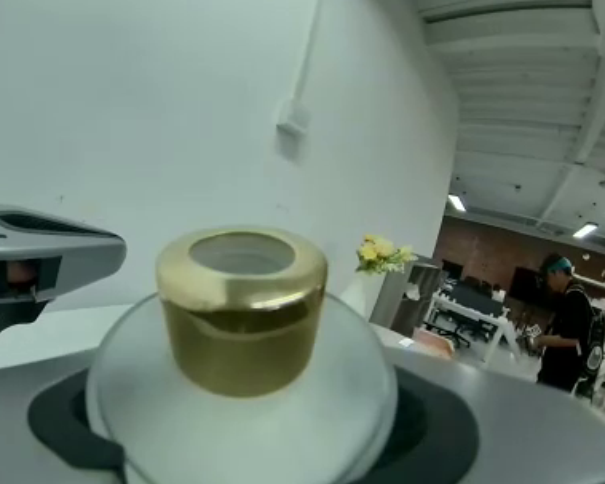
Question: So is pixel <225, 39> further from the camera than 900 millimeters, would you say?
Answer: no

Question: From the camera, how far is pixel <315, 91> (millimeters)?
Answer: approximately 697 millimeters

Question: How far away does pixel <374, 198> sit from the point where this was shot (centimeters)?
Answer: approximately 110.8 centimeters

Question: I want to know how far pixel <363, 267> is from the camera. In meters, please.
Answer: approximately 0.751 meters

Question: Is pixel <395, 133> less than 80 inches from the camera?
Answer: yes

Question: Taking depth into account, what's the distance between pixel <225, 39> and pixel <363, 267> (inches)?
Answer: approximately 29.0 inches

